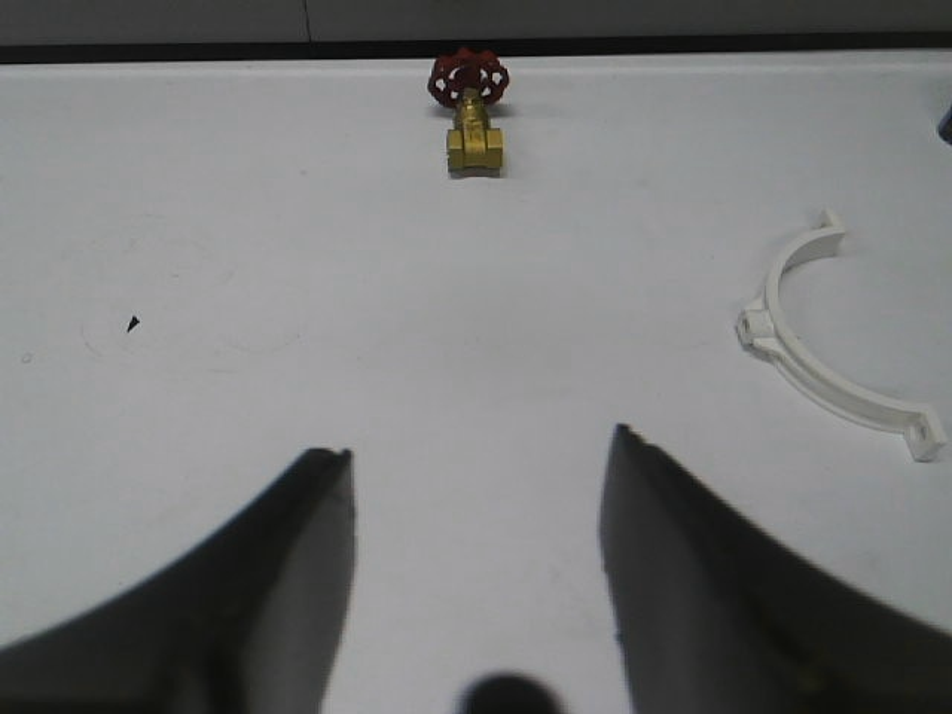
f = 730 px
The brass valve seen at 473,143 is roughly 3 centimeters across.
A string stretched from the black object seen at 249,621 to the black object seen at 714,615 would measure 5 centimeters.
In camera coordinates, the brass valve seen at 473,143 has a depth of 45 centimeters.
